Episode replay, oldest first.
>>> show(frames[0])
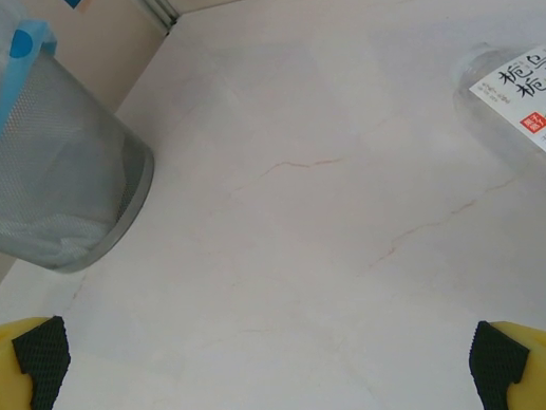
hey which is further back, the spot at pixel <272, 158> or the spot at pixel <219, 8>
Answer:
The spot at pixel <219, 8>.
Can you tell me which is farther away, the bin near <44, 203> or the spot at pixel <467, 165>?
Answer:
The bin near <44, 203>.
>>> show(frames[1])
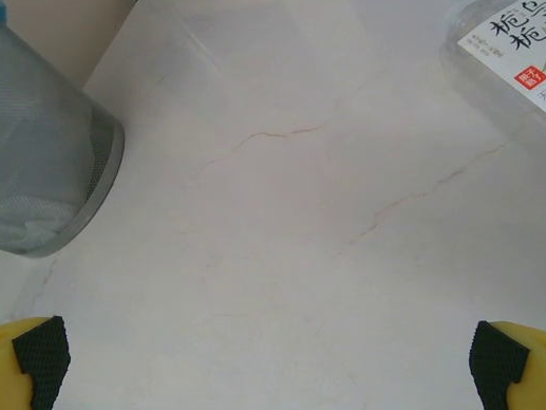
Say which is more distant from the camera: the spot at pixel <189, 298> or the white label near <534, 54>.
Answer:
The spot at pixel <189, 298>.
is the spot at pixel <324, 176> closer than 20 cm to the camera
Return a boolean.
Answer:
False
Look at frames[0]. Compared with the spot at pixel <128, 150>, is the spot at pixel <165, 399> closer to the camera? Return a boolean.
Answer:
True
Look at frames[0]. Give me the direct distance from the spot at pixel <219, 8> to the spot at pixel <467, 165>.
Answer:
Approximately 54.4 cm.
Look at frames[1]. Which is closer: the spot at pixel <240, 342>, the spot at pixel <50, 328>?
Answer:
The spot at pixel <50, 328>.
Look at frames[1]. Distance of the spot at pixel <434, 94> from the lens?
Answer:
Approximately 30.6 cm.
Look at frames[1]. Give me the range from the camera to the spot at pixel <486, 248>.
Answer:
Approximately 24.3 cm.
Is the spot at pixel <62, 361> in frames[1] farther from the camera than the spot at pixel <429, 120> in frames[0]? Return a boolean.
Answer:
False
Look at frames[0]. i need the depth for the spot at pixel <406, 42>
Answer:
Approximately 41.5 cm.
